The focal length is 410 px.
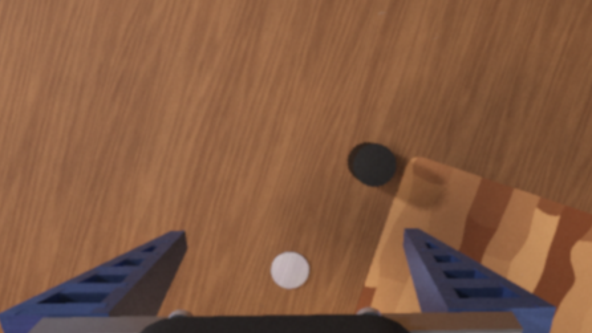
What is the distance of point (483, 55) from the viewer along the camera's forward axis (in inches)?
9.55

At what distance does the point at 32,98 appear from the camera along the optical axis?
0.805ft

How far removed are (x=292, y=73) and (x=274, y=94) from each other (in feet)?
0.054

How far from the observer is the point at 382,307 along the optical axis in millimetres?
254

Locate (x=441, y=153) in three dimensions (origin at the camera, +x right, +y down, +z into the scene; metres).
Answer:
(0.091, -0.008, 0.248)

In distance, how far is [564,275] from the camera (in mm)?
252

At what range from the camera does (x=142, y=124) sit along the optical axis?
24.6cm

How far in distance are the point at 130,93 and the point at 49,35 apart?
2.04 inches

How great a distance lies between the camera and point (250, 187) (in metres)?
0.250

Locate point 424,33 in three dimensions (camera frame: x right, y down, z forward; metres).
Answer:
(0.077, -0.079, 0.242)

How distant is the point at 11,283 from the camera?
10.01 inches

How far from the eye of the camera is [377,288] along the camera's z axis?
0.253 meters

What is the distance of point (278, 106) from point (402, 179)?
88 millimetres
